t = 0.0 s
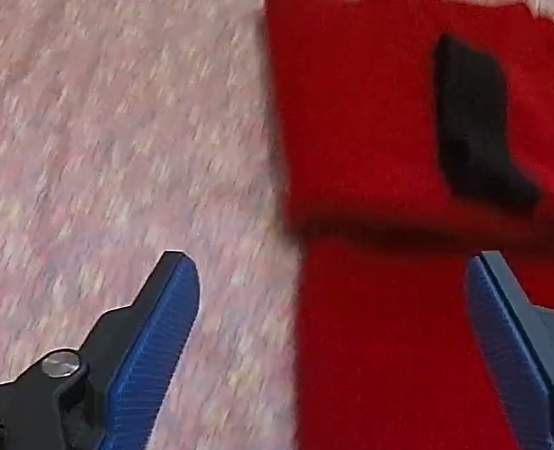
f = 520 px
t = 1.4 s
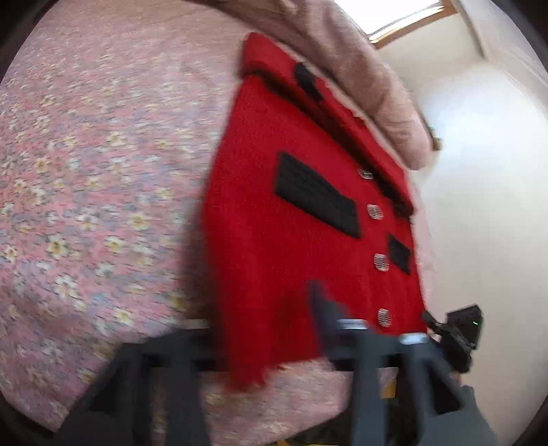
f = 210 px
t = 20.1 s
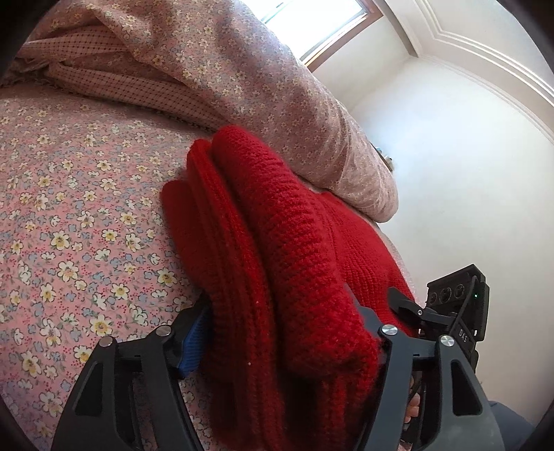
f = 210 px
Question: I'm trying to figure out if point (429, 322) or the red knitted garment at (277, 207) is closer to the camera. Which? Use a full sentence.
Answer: Of the red knitted garment at (277, 207) and point (429, 322), the one nearer the lens is the red knitted garment at (277, 207).

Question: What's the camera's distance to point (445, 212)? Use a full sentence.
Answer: Relative to the camera, point (445, 212) sits at a depth of 128.6cm.

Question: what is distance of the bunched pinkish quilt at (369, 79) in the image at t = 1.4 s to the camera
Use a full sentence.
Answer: The z-distance from the camera to the bunched pinkish quilt at (369, 79) in the image at t = 1.4 s is 42.0cm.

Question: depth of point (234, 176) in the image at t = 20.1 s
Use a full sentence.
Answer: Point (234, 176) in the image at t = 20.1 s is at a depth of 9.8cm.

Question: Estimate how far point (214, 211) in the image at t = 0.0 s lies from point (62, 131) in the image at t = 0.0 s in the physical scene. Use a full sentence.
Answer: In the real scene, point (62, 131) in the image at t = 0.0 s and point (214, 211) in the image at t = 0.0 s are separated by 7.8cm, point to point.

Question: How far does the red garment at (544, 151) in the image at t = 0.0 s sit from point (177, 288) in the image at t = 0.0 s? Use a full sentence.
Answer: Between point (177, 288) in the image at t = 0.0 s and the red garment at (544, 151) in the image at t = 0.0 s, the distance is 19.5cm.

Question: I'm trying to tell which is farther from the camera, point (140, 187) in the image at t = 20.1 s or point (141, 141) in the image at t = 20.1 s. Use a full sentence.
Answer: Of point (140, 187) in the image at t = 20.1 s and point (141, 141) in the image at t = 20.1 s, the more distant from the viewpoint is point (141, 141) in the image at t = 20.1 s.

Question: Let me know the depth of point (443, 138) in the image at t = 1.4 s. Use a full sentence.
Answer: The estimated depth of point (443, 138) in the image at t = 1.4 s from the camera is 148.9cm.

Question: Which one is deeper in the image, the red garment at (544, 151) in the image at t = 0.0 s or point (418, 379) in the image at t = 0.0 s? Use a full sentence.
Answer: Of point (418, 379) in the image at t = 0.0 s and the red garment at (544, 151) in the image at t = 0.0 s, the one sitting further away is the red garment at (544, 151) in the image at t = 0.0 s.

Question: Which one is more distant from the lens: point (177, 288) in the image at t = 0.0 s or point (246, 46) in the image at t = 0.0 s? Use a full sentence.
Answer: Of point (177, 288) in the image at t = 0.0 s and point (246, 46) in the image at t = 0.0 s, the one farther from the camera is point (246, 46) in the image at t = 0.0 s.

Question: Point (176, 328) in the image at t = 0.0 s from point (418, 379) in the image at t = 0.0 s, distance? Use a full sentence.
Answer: The Euclidean distance from point (176, 328) in the image at t = 0.0 s to point (418, 379) in the image at t = 0.0 s measures 11.1cm.

